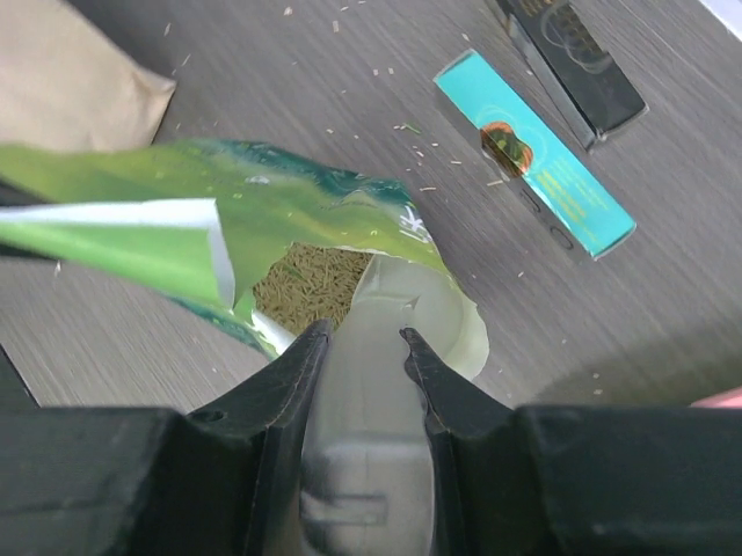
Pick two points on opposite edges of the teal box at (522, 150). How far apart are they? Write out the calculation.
True size ≈ 18.9 cm
Edge pixels: (446, 67), (612, 248)
Size in pixels = sqrt((612 - 446)^2 + (248 - 67)^2) = 246 px
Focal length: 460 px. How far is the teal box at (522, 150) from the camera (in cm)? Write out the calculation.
Distance = focal length * true size / size in pixels = 460 * 18.9 / 246 = 35.3 cm
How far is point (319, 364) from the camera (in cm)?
11.1
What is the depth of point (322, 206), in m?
0.239
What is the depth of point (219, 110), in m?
0.439
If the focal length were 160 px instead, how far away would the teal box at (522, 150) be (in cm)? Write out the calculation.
Distance = focal length * true size / size in pixels = 160 * 18.9 / 246 = 12.3 cm
